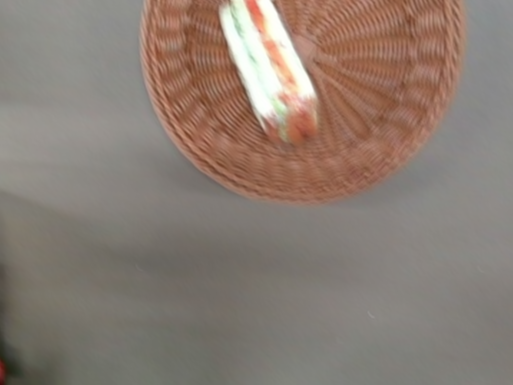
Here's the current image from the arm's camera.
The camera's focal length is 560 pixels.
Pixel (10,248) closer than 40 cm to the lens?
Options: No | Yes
No
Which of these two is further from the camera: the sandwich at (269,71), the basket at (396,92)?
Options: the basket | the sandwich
the basket
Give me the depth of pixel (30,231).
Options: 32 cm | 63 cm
63 cm
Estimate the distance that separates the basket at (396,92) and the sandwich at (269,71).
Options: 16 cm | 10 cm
16 cm
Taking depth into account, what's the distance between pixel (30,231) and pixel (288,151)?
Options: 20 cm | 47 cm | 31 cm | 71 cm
31 cm
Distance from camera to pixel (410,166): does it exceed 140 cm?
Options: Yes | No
No
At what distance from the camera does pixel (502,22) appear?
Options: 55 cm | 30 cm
55 cm
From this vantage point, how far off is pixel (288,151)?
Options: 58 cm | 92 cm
58 cm
